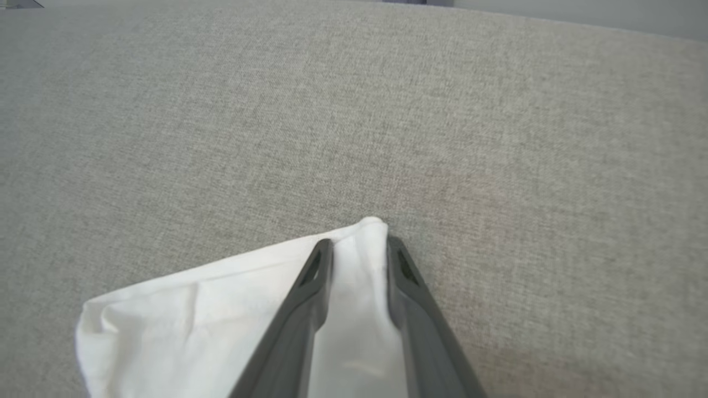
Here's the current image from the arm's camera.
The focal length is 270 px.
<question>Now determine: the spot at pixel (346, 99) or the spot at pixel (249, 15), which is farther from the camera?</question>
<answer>The spot at pixel (249, 15).</answer>
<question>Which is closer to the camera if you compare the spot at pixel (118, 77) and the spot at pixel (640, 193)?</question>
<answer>The spot at pixel (640, 193) is in front.</answer>
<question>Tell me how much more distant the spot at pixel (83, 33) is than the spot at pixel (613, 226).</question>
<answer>Something like 9.2cm.</answer>
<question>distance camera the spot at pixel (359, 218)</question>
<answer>That's 11.5cm.</answer>
